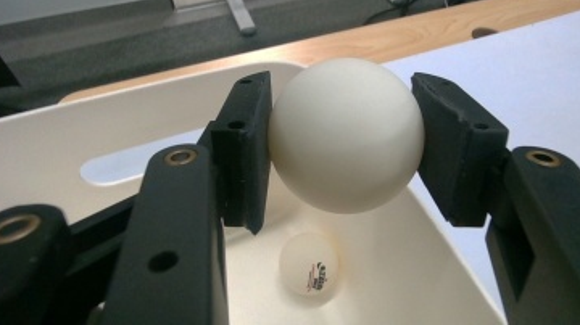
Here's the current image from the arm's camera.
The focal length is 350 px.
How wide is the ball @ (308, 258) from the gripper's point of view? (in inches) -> 1.5 inches.
